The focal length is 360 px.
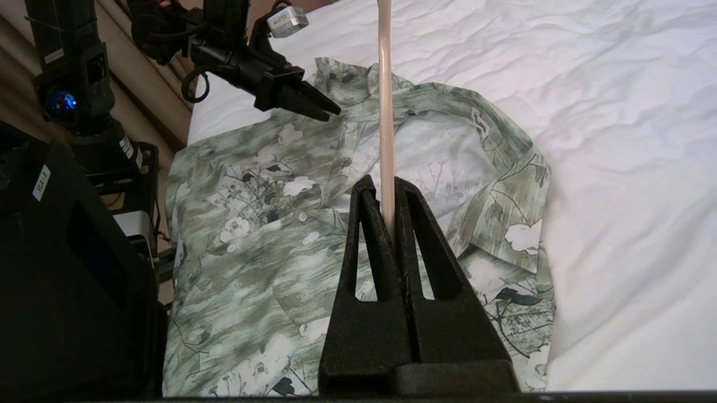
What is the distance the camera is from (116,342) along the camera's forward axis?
38.3cm

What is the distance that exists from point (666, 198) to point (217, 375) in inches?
18.17

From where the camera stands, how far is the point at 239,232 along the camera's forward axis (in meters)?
0.48

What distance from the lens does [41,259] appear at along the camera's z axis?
0.951 feet

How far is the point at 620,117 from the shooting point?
1.294 ft

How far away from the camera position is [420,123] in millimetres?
492

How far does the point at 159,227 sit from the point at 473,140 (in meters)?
0.52

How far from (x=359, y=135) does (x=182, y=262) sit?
0.30 metres

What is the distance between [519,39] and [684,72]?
0.22 m

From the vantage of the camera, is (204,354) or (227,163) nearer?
(204,354)

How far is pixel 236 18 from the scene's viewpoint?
0.45 metres

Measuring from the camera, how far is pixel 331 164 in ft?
1.68

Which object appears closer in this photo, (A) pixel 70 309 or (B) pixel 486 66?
(A) pixel 70 309

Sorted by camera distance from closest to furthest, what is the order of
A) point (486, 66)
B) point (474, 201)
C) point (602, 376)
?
point (602, 376) → point (474, 201) → point (486, 66)

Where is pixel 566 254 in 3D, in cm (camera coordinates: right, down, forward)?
(18.9, 4.8, 32.5)

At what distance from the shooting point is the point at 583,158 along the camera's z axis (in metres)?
0.38

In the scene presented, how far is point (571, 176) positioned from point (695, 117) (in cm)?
13.7

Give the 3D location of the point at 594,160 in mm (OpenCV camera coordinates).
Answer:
(247, -43, 373)

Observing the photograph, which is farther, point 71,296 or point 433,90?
point 433,90

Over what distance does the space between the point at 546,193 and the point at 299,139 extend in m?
0.36

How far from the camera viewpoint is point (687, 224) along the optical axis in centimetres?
30.4

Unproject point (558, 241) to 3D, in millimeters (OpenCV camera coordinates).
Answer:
(188, 37, 335)

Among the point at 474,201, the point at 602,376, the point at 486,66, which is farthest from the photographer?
the point at 486,66
